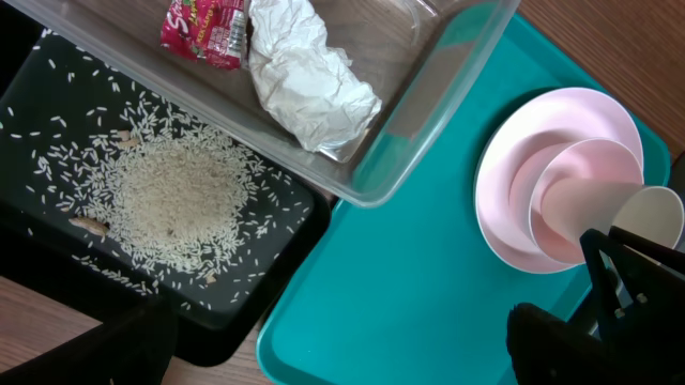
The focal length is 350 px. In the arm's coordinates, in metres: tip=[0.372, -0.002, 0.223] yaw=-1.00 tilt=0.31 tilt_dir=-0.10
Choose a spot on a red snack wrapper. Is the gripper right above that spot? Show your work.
Red snack wrapper: pixel (203, 28)
Going straight down, the gripper lands at: (294, 177)
Offset right in the picture ≈ -0.066 m
Offset up in the picture ≈ 0.117 m
Picture right, in the arm's axes = (cos(yaw), sin(yaw)) = (cos(-1.00), sin(-1.00)) = (0.540, -0.841)
Picture up, in the arm's axes = (-sin(yaw), cos(yaw)) = (0.841, 0.540)
Move = offset right · picture right + offset up · picture up = -0.066 · (0.540, -0.841) + 0.117 · (0.841, 0.540) = (0.063, 0.119) m
Goal = tip + move = (0.372, -0.002) + (0.063, 0.119) = (0.435, 0.117) m
Distance to move = √(0.063² + 0.119²) = 0.135 m
Lined up (within 0.02 m)? 0.135 ≥ 0.02, so no
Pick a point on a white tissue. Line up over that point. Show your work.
White tissue: pixel (315, 97)
Going straight down, the gripper lands at: (294, 177)
Offset right in the picture ≈ 0.014 m
Offset up in the picture ≈ 0.067 m
Picture right, in the arm's axes = (cos(yaw), sin(yaw)) = (cos(-1.00), sin(-1.00)) = (0.540, -0.841)
Picture up, in the arm's axes = (-sin(yaw), cos(yaw)) = (0.841, 0.540)
Move = offset right · picture right + offset up · picture up = 0.014 · (0.540, -0.841) + 0.067 · (0.841, 0.540) = (0.064, 0.024) m
Goal = tip + move = (0.372, -0.002) + (0.064, 0.024) = (0.436, 0.022) m
Distance to move = √(0.064² + 0.024²) = 0.068 m
Already lined up (within 0.02 m)? 0.068 ≥ 0.02, so no
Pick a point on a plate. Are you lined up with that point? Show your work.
Plate: pixel (572, 113)
Going straight down, the gripper lands at: (294, 177)
Offset right in the picture ≈ 0.262 m
Offset up in the picture ≈ 0.059 m
Picture right, in the arm's axes = (cos(yaw), sin(yaw)) = (cos(-1.00), sin(-1.00)) = (0.540, -0.841)
Picture up, in the arm's axes = (-sin(yaw), cos(yaw)) = (0.841, 0.540)
Move = offset right · picture right + offset up · picture up = 0.262 · (0.540, -0.841) + 0.059 · (0.841, 0.540) = (0.191, -0.188) m
Goal = tip + move = (0.372, -0.002) + (0.191, -0.188) = (0.563, -0.190) m
Distance to move = √(0.191² + (-0.188)²) = 0.268 m
Lined up (within 0.02 m)? 0.268 ≥ 0.02, so no
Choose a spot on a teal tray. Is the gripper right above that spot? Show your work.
Teal tray: pixel (402, 293)
Going straight down, the gripper lands at: (294, 177)
Offset right in the picture ≈ 0.108 m
Offset up in the picture ≈ -0.124 m
Picture right, in the arm's axes = (cos(yaw), sin(yaw)) = (cos(-1.00), sin(-1.00)) = (0.540, -0.841)
Picture up, in the arm's axes = (-sin(yaw), cos(yaw)) = (0.841, 0.540)
Move = offset right · picture right + offset up · picture up = 0.108 · (0.540, -0.841) + (-0.124) · (0.841, 0.540) = (-0.046, -0.158) m
Goal = tip + move = (0.372, -0.002) + (-0.046, -0.158) = (0.326, -0.160) m
Distance to move = √((-0.046)² + (-0.158)²) = 0.165 m
Lined up (within 0.02 m)? 0.165 ≥ 0.02, so no
